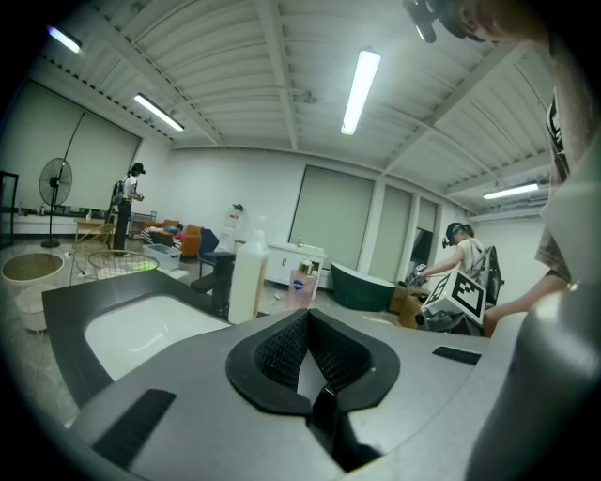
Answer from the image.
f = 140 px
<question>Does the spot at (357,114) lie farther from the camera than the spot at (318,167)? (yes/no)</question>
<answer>No</answer>
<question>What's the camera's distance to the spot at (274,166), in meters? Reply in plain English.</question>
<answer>2.9 m.</answer>
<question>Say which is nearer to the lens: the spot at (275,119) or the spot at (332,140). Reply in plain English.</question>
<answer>Pretty sure it's the spot at (275,119).</answer>
